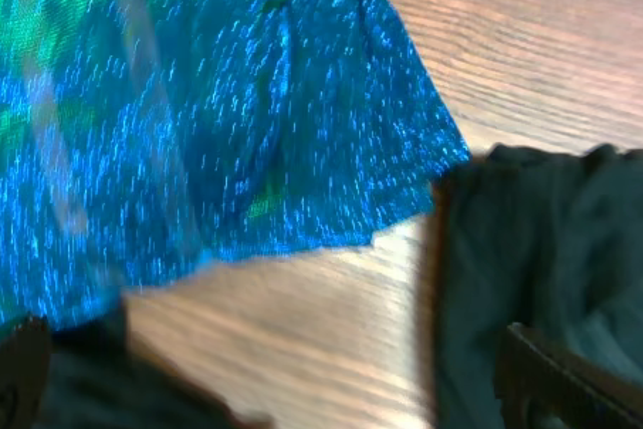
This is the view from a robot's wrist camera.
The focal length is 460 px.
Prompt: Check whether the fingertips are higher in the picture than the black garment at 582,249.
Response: No.

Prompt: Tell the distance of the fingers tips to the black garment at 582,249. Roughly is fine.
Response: My estimate: 117 mm.

